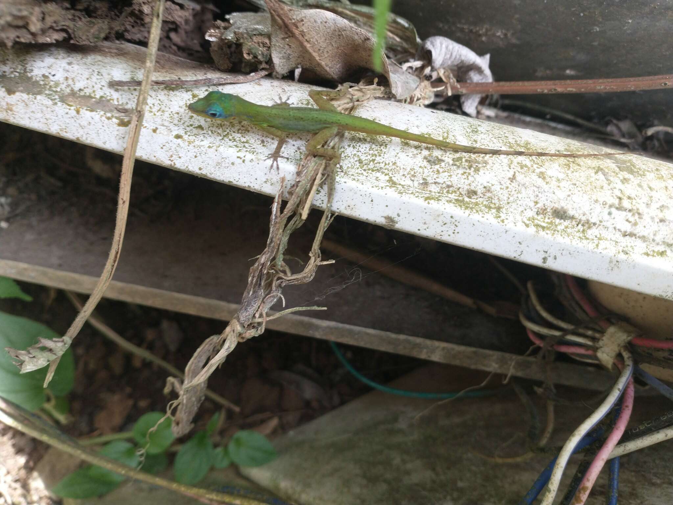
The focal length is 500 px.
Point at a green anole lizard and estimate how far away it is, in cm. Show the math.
Position in the image: (326, 127)
Edges: (188, 106), (629, 153)
Span in pixels = sqrt((629 - 188)^2 + (153 - 106)^2) = 443 px
Physical span: about 17.8 cm
Distance = focal length * physical span / span in pixels = 500 * 17.8 / 443 = 20.1 cm
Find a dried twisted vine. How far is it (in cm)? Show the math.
Position in the image: (259, 285)
Edges: (174, 432), (340, 137)
Span in pixels = sqrt((340 - 174)^2 + (432 - 137)^2) = 338 px
Physical span: about 12.8 cm
Distance = focal length * physical span / span in pixels = 500 * 12.8 / 338 = 18.9 cm
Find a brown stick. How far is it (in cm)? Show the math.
Position in the image: (198, 81)
Edges: (110, 85), (272, 71)
Span in pixels = sqrt((272 - 110)^2 + (85 - 71)^2) = 163 px
Physical span: about 6.8 cm
Distance = focal length * physical span / span in pixels = 500 * 6.8 / 163 = 20.9 cm
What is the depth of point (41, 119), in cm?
18.0
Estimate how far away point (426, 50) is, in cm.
25.7
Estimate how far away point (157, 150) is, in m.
0.181
